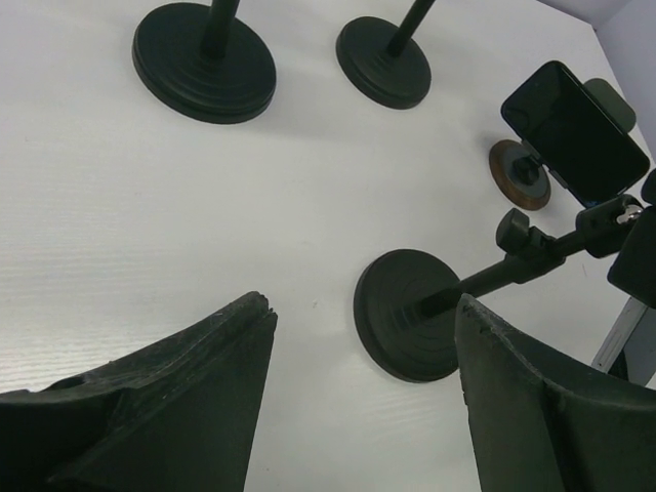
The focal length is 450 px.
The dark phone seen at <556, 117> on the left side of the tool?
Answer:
no
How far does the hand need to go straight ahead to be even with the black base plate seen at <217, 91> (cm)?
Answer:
approx. 23.5 cm
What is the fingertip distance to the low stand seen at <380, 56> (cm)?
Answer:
approx. 37.7 cm
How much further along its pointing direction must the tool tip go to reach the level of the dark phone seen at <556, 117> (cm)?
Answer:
approx. 30.6 cm
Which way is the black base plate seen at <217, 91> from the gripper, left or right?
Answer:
left
